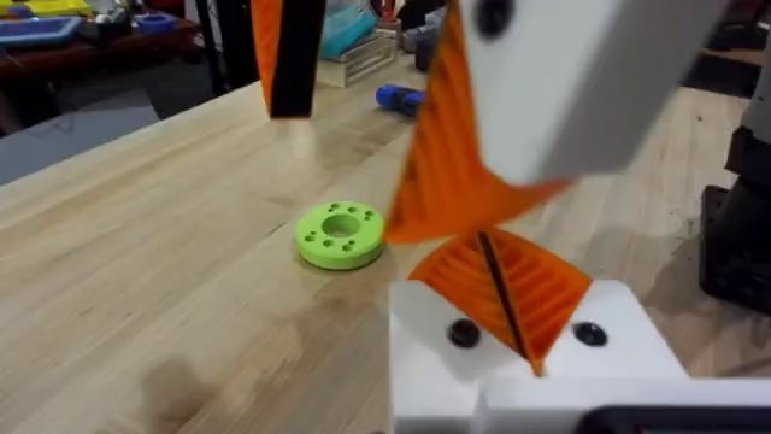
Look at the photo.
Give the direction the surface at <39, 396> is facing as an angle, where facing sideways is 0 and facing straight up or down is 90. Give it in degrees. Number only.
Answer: 90
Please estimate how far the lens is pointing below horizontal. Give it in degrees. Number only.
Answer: 37
